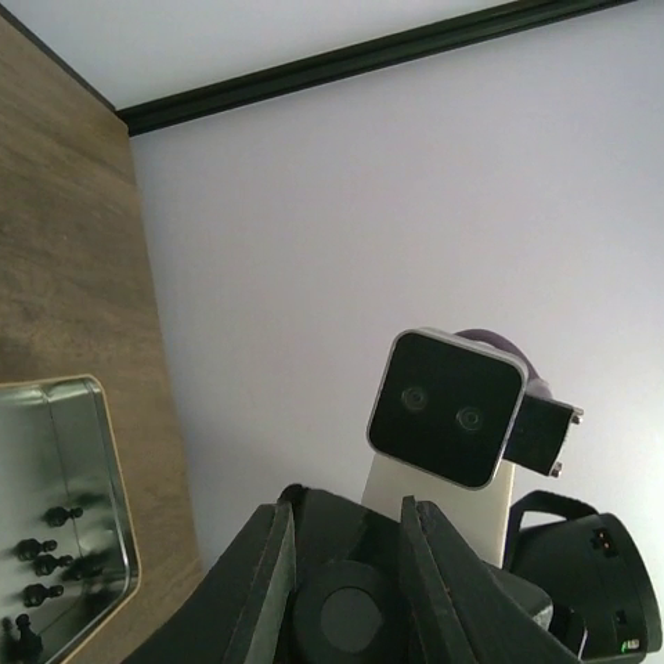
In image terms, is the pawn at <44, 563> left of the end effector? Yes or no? yes
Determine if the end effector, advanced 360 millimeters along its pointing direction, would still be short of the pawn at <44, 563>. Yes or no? no
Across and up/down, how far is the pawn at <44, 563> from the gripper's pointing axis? 230 millimeters to the left / 258 millimeters down
